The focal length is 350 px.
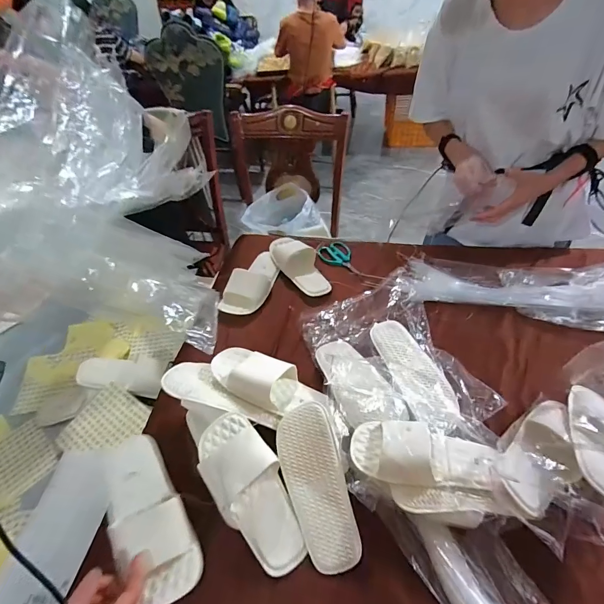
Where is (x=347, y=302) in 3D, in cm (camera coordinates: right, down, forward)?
(10.5, 0.2, 81.0)

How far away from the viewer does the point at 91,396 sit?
0.795 meters

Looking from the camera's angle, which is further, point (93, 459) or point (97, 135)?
point (93, 459)

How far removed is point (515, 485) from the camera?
0.498 m

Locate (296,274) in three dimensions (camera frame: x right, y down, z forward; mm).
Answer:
(-13, -69, 898)

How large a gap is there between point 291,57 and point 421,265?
201.0cm

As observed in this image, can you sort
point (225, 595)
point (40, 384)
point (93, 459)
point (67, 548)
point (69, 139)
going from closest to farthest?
point (69, 139)
point (225, 595)
point (67, 548)
point (93, 459)
point (40, 384)

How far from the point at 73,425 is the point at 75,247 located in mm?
566

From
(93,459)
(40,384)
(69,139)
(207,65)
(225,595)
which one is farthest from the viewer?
(207,65)

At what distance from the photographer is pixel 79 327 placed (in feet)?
3.123

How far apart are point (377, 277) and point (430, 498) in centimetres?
53.0

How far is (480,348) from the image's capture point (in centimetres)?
75.3

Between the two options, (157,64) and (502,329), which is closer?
(502,329)

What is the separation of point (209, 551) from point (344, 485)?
218 millimetres

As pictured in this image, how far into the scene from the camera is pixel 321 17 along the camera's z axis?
207.0 cm

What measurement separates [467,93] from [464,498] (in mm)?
844

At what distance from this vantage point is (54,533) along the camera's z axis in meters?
0.599

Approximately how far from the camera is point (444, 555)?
0.495m

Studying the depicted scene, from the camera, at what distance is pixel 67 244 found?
1.177ft

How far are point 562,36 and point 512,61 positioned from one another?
9.3cm

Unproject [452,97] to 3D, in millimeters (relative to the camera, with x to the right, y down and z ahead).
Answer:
(365, -499, 858)

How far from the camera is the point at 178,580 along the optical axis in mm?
490

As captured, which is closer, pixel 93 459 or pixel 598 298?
pixel 93 459
